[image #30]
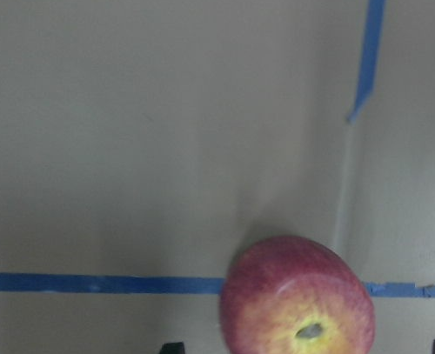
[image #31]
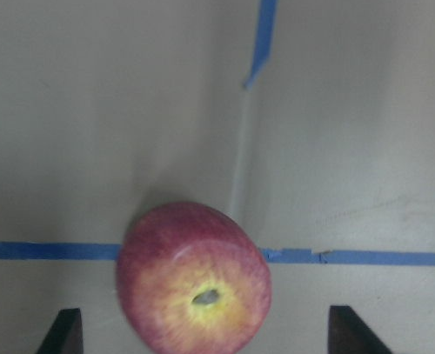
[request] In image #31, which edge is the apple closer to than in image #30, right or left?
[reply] left
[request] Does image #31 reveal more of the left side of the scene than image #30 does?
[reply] no
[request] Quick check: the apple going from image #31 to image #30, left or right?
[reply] right
